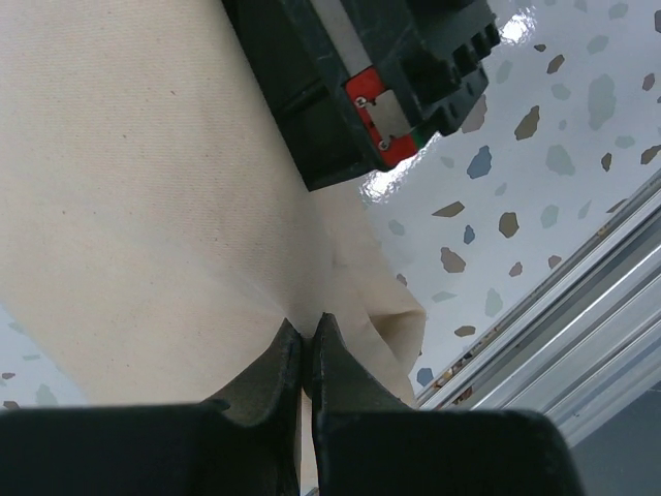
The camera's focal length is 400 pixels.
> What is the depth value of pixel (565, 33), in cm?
20.3 centimetres
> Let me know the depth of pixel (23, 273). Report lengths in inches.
7.3 inches
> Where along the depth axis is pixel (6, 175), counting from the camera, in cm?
15.9 centimetres
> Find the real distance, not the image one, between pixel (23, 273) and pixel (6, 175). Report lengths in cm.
5.0 centimetres
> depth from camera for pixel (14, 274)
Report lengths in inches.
7.3 inches
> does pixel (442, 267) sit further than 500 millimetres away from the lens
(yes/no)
no
